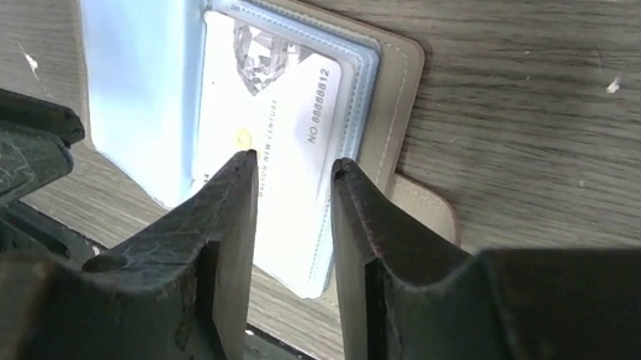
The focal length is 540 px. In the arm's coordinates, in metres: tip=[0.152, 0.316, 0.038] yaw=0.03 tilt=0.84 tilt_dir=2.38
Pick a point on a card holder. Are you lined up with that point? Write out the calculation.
Card holder: at (202, 48)
Going straight down, the gripper lands at: (329, 149)
Gap right in the picture: about -0.053 m
Gap up in the picture: about 0.025 m
Picture right, in the arm's axes = (cos(yaw), sin(yaw)) = (cos(0.03), sin(0.03)) = (1.000, 0.030)
Picture up, in the arm's axes = (-sin(yaw), cos(yaw)) = (-0.030, 1.000)
Move = gap right * picture right + gap up * picture up = -0.053 * (1.000, 0.030) + 0.025 * (-0.030, 1.000) = (-0.054, 0.023) m
Target = tip + move = (0.152, 0.316) + (-0.054, 0.023) = (0.098, 0.339) m
Distance to move = sqrt((-0.054)^2 + 0.023^2) = 0.059 m
Lined up (within 0.02 m)? 0.059 >= 0.02, so no
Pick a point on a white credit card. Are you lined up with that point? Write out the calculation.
White credit card: at (271, 105)
Going straight down, the gripper lands at: (329, 149)
Gap right in the picture: about -0.022 m
Gap up in the picture: about 0.010 m
Picture right, in the arm's axes = (cos(yaw), sin(yaw)) = (cos(0.03), sin(0.03)) = (1.000, 0.030)
Picture up, in the arm's axes = (-sin(yaw), cos(yaw)) = (-0.030, 1.000)
Move = gap right * picture right + gap up * picture up = -0.022 * (1.000, 0.030) + 0.010 * (-0.030, 1.000) = (-0.022, 0.009) m
Target = tip + move = (0.152, 0.316) + (-0.022, 0.009) = (0.130, 0.325) m
Distance to move = sqrt((-0.022)^2 + 0.009^2) = 0.024 m
Lined up (within 0.02 m)? 0.024 >= 0.02, so no
